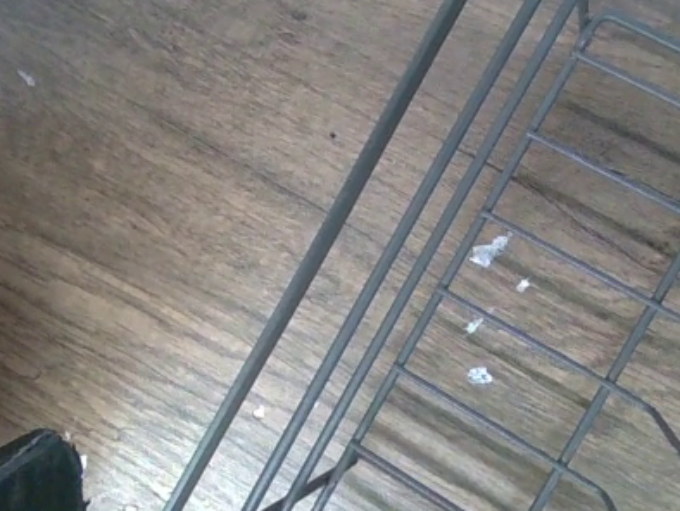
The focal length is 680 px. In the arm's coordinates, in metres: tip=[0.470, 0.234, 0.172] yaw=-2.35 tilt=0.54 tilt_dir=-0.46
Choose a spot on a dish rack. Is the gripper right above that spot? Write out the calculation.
Dish rack: pixel (480, 242)
Spot straight below the gripper: (470, 353)
Offset right in the picture ≈ 0.004 m
Offset up in the picture ≈ 0.040 m
Picture right, in the arm's axes = (cos(yaw), sin(yaw)) = (cos(-2.35), sin(-2.35)) = (-0.703, -0.711)
Picture up, in the arm's axes = (-sin(yaw), cos(yaw)) = (0.711, -0.703)
Move = offset right * picture right + offset up * picture up = 0.004 * (-0.703, -0.711) + 0.040 * (0.711, -0.703) = (0.026, -0.031) m
Target = tip + move = (0.470, 0.234) + (0.026, -0.031) = (0.496, 0.203) m
Length of the move = sqrt(0.026^2 + (-0.031)^2) = 0.040 m
Lined up (within 0.02 m)? 0.040 >= 0.02, so no
